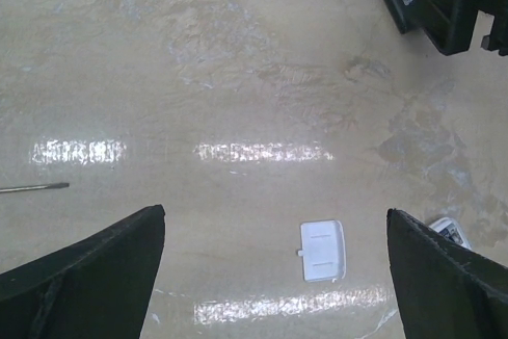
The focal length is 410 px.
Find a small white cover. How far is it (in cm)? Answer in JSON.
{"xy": [323, 251], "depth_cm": 34.3}
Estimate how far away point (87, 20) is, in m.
0.312
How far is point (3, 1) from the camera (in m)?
0.297
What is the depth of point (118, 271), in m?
0.108
